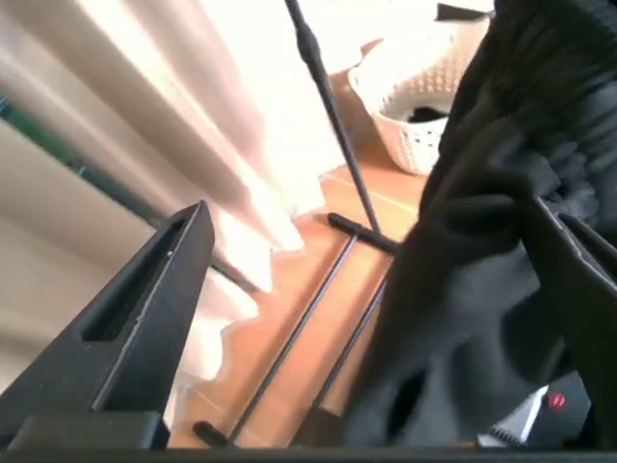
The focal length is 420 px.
How far is the surface at (311, 345) from where the picture was taken? Round it. Don't use digits.
One hundred twenty-three centimetres
Give the 3D distance separating the surface at (311, 345) and the surface at (282, 279). Round it. Don't use digits.
Twenty-three centimetres
The surface at (223, 323) — depth? Round it. Don't use digits.
One hundred twenty-three centimetres
Give me the depth of the surface at (31, 308). Round it. Don't use digits.
Seventy-seven centimetres
which one closer to camera, the surface at (280, 88) or the surface at (382, 196)?
The surface at (280, 88)
